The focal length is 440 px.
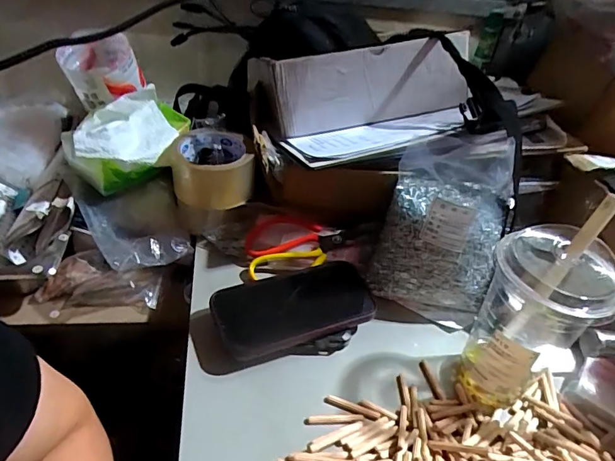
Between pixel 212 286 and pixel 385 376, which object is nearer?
pixel 385 376

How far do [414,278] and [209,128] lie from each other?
292 mm

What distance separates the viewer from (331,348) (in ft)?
1.45

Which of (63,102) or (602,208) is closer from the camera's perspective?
(602,208)

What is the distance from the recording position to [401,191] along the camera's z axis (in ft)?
1.51

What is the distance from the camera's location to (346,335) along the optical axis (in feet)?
1.47

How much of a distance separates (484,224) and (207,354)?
0.30 m

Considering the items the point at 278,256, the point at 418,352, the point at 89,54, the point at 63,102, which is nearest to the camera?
the point at 418,352

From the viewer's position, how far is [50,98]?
0.64m

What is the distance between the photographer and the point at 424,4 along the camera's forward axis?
59.1 cm

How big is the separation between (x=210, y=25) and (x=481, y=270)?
1.486ft

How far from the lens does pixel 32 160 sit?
1.888ft

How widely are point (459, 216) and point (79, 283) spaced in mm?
441

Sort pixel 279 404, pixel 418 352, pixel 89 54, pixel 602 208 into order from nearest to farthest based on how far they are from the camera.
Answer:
1. pixel 602 208
2. pixel 279 404
3. pixel 418 352
4. pixel 89 54

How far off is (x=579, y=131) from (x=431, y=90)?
0.20m

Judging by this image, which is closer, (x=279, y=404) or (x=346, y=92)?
(x=279, y=404)

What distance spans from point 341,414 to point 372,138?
0.943 ft

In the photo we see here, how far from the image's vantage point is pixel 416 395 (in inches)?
16.51

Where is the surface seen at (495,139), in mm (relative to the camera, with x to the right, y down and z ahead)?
(210, -102, 494)

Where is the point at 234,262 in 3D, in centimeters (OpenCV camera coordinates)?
(-8.7, 3.8, 52.5)

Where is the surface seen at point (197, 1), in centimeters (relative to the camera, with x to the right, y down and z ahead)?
(-13.8, -28.7, 55.5)

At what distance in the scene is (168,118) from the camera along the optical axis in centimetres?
54.8

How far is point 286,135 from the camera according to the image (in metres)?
0.53
